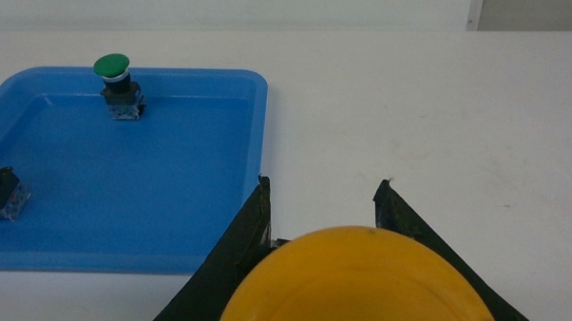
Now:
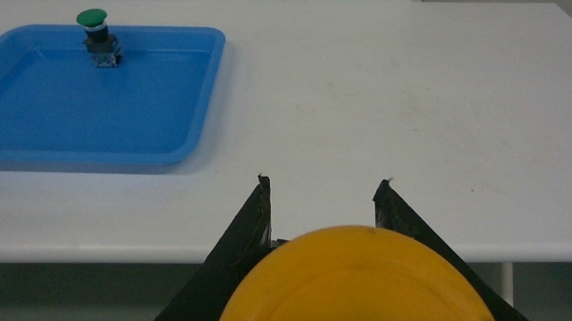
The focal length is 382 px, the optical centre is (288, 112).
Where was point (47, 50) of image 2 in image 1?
[56, 97]
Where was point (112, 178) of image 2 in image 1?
[144, 281]
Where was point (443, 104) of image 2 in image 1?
[533, 169]
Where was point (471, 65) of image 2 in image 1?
[554, 114]
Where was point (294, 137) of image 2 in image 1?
[362, 217]
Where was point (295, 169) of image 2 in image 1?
hidden
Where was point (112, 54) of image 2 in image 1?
[135, 106]
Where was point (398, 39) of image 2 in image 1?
[462, 79]
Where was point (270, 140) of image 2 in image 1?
[333, 222]
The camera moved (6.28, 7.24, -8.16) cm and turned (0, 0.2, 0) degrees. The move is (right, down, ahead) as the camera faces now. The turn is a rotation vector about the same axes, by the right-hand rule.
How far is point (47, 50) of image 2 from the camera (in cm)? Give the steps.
In image 1: (56, 97)
Lens distortion: small
Corrected for the turn = (56, 97) rotated by (0, -0.2, 0) degrees = (54, 97)
Parallax in y = 97 − 50 = 47 px
Pixels from centre = 97 − 112 = -15 px
Depth = (focal length × move down − pixels from centre × move ahead) / parallax = (382 × 7.24 − (-15) × (-8.16)) / 47 = (2765.68 − 122.4) / 47 = 2643.28 / 47 = 56.2 cm
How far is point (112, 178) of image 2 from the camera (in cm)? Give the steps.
In image 1: (144, 281)
Lens distortion: small
Corrected for the turn = (144, 281) rotated by (0, -0.2, 0) degrees = (142, 281)
Parallax in y = 281 − 178 = 103 px
Pixels from centre = 281 − 112 = 169 px
Depth = (focal length × move down − pixels from centre × move ahead) / parallax = (382 × 7.24 − 169 × (-8.16)) / 103 = (2765.68 − (-1379.04)) / 103 = 4144.72 / 103 = 40.2 cm
